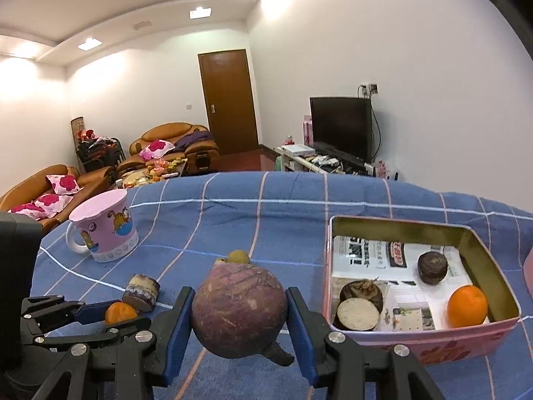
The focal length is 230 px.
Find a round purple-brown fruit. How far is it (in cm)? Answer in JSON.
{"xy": [240, 312], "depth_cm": 8.8}
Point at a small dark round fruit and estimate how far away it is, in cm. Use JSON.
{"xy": [431, 268], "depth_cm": 17.1}
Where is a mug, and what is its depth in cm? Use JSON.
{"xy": [103, 230], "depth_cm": 27.9}
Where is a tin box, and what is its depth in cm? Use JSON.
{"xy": [421, 340], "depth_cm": 10.2}
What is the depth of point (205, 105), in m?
3.663
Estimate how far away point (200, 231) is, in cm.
32.3
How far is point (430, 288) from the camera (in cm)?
17.4
